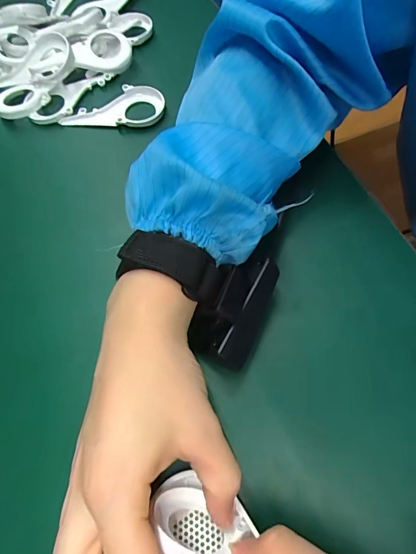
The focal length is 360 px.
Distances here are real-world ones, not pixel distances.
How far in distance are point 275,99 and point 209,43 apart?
69mm

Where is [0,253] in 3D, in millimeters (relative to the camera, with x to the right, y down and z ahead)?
(-208, -24, 363)

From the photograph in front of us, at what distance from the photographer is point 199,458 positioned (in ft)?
0.55

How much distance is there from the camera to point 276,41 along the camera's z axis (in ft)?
0.73

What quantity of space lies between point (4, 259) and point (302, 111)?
30.9 centimetres

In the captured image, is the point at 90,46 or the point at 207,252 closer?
the point at 207,252

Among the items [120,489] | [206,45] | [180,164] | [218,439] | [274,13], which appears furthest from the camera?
[206,45]

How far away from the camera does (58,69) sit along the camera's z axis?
33.5 centimetres

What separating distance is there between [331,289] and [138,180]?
150 millimetres

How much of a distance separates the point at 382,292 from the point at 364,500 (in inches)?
5.11

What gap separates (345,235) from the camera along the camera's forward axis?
0.27m

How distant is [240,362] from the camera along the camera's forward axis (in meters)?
0.22

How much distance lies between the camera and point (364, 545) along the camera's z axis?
196 millimetres

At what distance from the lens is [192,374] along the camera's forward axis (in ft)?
0.60

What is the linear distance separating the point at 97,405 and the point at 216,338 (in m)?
0.07

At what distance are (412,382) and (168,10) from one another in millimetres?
471

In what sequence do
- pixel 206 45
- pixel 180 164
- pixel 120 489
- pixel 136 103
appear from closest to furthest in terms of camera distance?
pixel 120 489, pixel 180 164, pixel 206 45, pixel 136 103

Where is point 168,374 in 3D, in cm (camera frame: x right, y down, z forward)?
(-1.9, 4.8, 17.8)

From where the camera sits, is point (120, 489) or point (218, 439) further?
point (218, 439)

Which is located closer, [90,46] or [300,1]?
[300,1]

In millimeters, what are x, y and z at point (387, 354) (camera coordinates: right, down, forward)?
(118, 51, 237)

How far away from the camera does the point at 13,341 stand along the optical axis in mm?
355

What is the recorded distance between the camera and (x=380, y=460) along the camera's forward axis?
219mm
